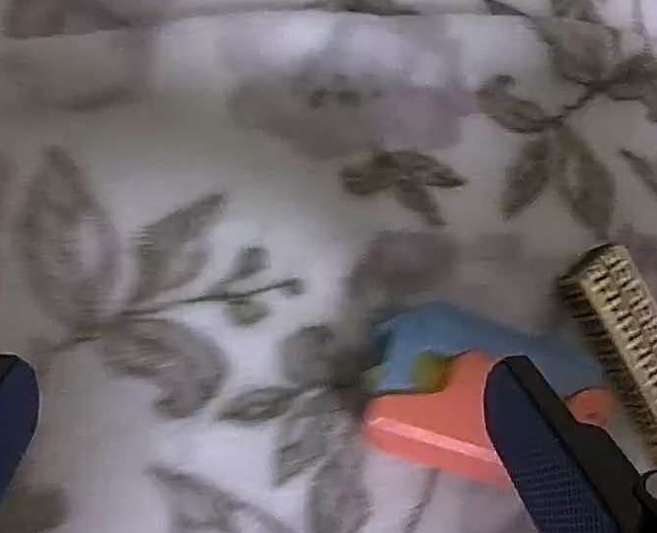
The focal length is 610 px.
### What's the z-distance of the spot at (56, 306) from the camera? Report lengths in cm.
Approximately 14.6 centimetres.

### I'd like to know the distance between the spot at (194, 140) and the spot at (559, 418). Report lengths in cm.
Approximately 11.8 centimetres.

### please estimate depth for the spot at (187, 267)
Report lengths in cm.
Approximately 15.6 centimetres.

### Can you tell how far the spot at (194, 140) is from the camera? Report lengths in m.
Approximately 0.162 metres.

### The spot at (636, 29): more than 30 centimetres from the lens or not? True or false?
False.

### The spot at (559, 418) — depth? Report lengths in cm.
Approximately 9.5 centimetres.

